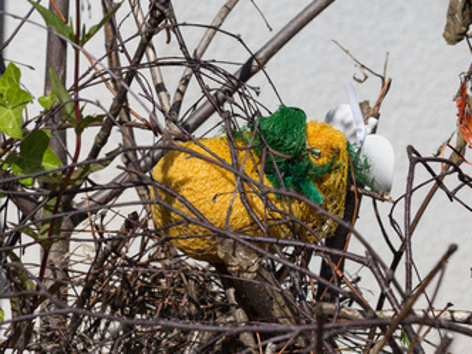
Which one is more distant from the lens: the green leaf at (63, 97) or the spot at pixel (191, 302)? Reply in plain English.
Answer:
The spot at pixel (191, 302) is more distant.
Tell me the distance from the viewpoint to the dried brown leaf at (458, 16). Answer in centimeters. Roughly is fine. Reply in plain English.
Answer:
100cm.
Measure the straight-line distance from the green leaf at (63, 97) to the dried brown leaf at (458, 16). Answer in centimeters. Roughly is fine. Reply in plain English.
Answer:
Approximately 38cm.
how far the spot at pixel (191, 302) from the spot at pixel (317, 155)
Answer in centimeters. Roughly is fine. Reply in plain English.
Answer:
Estimated: 19cm.
